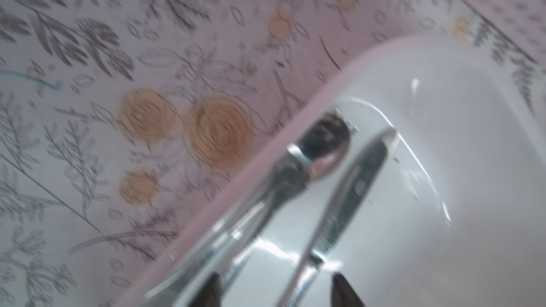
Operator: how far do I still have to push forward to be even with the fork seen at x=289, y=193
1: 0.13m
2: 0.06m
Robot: 2
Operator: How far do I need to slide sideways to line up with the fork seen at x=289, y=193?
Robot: 0.01m right
